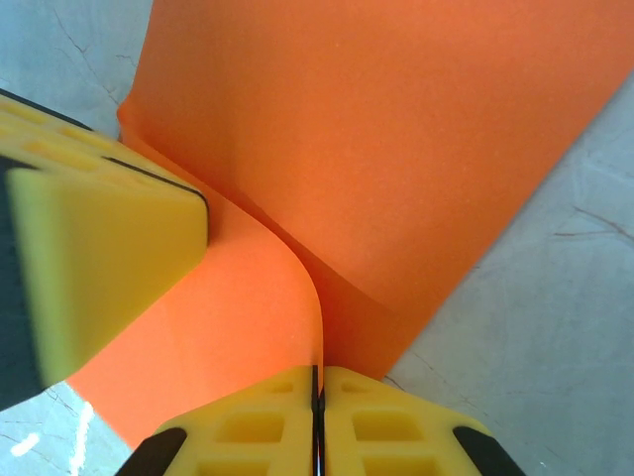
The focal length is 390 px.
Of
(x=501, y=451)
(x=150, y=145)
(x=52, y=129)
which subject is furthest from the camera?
(x=150, y=145)

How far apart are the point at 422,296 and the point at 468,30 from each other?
0.049 m

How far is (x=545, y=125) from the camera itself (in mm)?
63

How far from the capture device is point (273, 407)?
2.75 inches

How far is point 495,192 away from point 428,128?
0.017 meters

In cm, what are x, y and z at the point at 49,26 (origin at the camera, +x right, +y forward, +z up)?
(-7.7, 11.3, 6.2)

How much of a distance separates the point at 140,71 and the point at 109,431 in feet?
0.415

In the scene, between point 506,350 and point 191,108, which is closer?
point 506,350

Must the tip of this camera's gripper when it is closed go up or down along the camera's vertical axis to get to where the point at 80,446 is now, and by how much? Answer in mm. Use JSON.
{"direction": "down", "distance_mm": 48}

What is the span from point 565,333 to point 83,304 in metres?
0.081

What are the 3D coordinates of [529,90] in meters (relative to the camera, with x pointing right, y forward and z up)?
(0.036, 0.063, 0.024)

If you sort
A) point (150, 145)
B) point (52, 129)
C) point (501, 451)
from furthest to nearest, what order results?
1. point (150, 145)
2. point (52, 129)
3. point (501, 451)

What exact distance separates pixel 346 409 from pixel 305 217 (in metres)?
0.040

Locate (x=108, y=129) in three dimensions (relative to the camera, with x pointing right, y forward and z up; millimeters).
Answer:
(-58, 110, 31)

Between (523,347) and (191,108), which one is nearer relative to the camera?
(523,347)

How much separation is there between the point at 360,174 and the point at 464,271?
0.091 ft

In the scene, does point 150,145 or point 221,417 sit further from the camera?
point 150,145

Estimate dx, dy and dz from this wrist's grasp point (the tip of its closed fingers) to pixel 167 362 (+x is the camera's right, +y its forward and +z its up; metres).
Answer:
(-0.045, 0.024, -0.002)

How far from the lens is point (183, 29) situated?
0.091 metres

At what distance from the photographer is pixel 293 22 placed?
3.10 inches

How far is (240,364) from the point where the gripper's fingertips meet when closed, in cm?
2.2

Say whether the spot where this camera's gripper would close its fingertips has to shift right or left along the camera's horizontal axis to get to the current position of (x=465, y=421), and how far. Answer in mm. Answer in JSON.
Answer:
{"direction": "right", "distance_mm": 24}

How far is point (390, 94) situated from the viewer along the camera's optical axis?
7.3cm

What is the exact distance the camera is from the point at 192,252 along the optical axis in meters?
0.084

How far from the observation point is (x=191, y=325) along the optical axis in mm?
107

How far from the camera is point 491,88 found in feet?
0.214

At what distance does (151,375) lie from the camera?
12.2 cm
